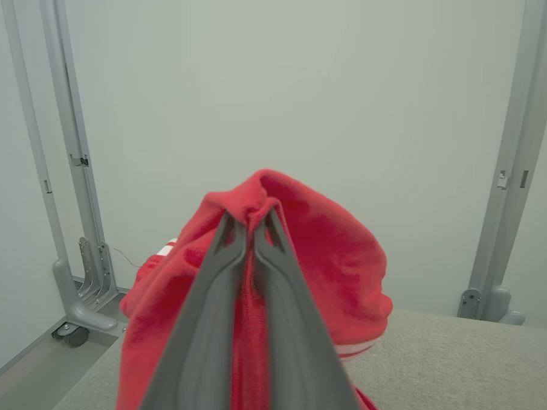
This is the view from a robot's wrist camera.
what depth is the point at (440,297) at
Measure in m. Return JSON.
Answer: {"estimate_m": 0.713}
Depth estimate for the point at (508,264), please. Measure in m. Return JSON.
Answer: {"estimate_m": 0.674}
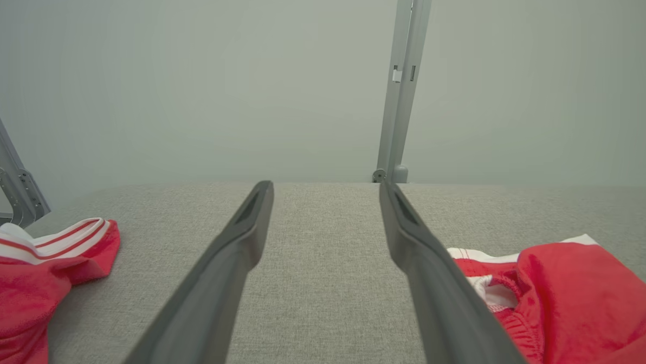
what depth is the point at (257,115) at
Measure in m. Return JSON.
Answer: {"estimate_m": 0.630}
Depth estimate for the point at (42,23), please. Measure in m. Return JSON.
Answer: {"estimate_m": 0.503}
